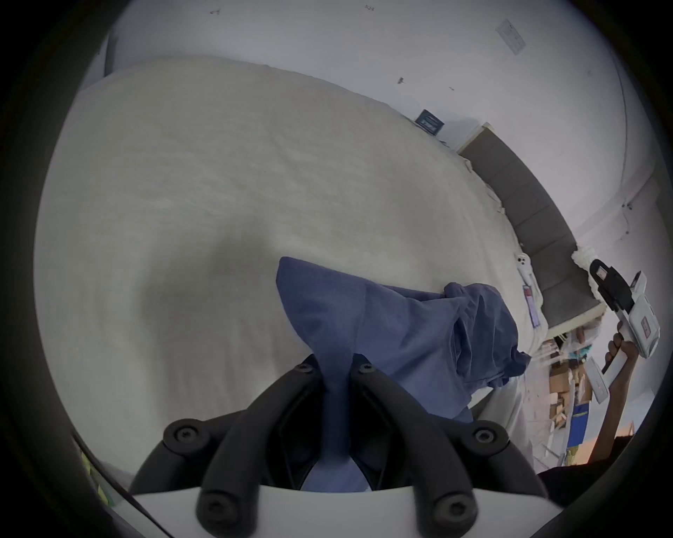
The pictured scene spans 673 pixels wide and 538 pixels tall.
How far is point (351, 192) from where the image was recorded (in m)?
0.268

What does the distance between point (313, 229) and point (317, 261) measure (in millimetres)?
38

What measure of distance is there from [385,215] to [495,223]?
0.646m

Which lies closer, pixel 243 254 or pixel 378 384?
pixel 378 384

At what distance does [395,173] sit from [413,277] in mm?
234

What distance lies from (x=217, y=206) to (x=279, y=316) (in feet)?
0.405

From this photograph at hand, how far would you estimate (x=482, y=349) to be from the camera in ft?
0.711

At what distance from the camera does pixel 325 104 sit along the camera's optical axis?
1.320ft

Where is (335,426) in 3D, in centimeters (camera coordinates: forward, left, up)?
(7.4, 0.1, -7.3)

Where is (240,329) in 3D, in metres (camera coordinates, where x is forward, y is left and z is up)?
(0.139, 0.075, -0.047)

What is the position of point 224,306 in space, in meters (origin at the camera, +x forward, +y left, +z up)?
(0.140, 0.089, -0.029)

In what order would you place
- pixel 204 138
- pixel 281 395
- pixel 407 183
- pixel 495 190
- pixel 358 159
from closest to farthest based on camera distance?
pixel 281 395 < pixel 204 138 < pixel 358 159 < pixel 407 183 < pixel 495 190

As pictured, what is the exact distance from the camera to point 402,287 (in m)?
0.236

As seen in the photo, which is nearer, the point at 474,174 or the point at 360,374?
the point at 360,374

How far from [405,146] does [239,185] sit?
50.3cm

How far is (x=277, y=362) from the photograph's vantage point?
5.56 inches

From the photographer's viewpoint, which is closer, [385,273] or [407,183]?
[385,273]

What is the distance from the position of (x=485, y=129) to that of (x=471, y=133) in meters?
0.112

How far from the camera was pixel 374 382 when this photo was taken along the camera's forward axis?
0.245ft

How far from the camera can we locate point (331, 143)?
30.6cm

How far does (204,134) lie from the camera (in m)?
0.193

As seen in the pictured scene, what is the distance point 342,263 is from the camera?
0.688 ft

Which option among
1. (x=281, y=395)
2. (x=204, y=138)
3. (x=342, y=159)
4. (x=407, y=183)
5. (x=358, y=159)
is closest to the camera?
(x=281, y=395)
